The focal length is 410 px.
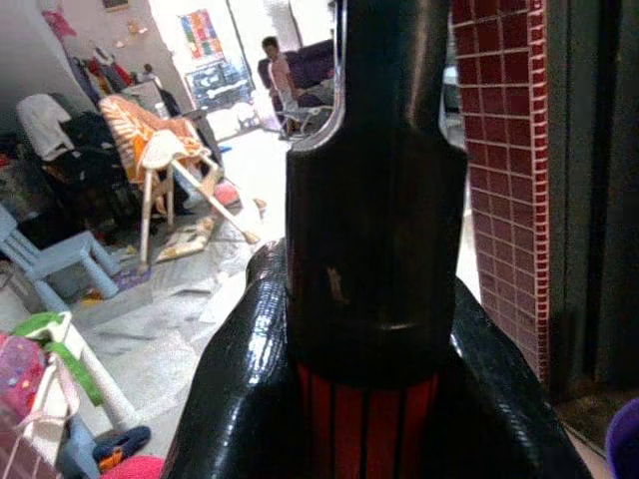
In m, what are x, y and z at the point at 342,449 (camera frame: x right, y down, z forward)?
(0.003, 0.032, 0.061)

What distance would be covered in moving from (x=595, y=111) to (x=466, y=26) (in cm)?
25.2

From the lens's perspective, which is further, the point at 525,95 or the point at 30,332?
the point at 30,332

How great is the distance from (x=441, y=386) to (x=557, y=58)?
69.6 cm

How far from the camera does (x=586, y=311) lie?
0.821 m

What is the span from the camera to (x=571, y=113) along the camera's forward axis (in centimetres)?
63.8

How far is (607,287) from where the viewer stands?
2.554 ft

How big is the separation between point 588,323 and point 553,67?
533 millimetres

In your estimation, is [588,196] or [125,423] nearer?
[588,196]

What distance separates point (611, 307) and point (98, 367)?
1.209 metres

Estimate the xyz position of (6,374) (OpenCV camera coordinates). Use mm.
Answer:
(-580, 250, 741)

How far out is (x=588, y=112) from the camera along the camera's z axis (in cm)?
64.6

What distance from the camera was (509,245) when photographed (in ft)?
2.567

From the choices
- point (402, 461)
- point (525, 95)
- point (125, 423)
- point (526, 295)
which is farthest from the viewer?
point (125, 423)

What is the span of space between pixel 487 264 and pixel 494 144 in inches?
10.79

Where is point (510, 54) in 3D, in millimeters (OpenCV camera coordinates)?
(293, -286, 622)

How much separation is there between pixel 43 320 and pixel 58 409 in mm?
267

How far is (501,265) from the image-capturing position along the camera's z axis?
82.5 centimetres

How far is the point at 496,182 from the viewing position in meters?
0.751

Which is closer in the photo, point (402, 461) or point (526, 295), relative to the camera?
point (402, 461)

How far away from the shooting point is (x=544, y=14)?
22.47 inches

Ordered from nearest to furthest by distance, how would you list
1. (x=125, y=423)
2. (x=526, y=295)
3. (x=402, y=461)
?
(x=402, y=461) < (x=526, y=295) < (x=125, y=423)

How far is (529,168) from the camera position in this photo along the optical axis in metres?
0.671
